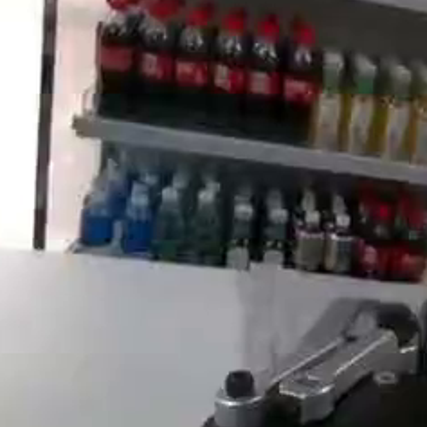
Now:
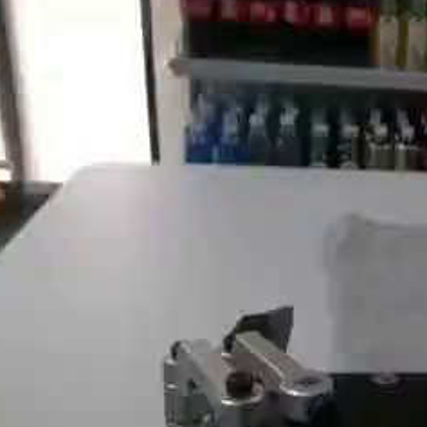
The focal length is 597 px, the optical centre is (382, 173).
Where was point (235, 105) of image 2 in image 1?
[147, 175]
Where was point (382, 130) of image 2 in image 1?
[315, 217]
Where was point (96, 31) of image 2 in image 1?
[3, 81]
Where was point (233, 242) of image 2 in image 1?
[53, 383]
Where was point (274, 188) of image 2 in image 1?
[146, 293]
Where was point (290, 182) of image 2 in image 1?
[172, 286]
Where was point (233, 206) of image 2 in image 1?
[75, 319]
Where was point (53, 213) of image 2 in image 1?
out of view
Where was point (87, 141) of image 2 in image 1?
out of view
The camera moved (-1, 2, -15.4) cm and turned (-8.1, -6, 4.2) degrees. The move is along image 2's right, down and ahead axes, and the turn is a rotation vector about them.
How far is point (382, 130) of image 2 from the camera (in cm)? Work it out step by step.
In image 1: (315, 217)
Lens distortion: small
Corrected for the turn = (315, 217) rotated by (8.1, 6, -4.2) degrees = (378, 135)
Shift in y = 135 - 130 = 5 px, too small to triangulate
Estimated depth ≈ 145.6 cm
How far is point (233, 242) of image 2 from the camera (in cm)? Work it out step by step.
In image 1: (53, 383)
Lens distortion: small
Corrected for the turn = (53, 383) rotated by (8.1, 6, -4.2) degrees = (153, 304)
Shift in x = 153 - 233 = -80 px
Pixels from centre = 153 - 382 = -229 px
Depth = (focal length * move right - pixels from centre * move ahead) / shift = (597 * (-1) - (-229) * (-15.4)) / (-80) = (-597 - 3526.6) / (-80) = -4123.6 / (-80) = 51.5 cm
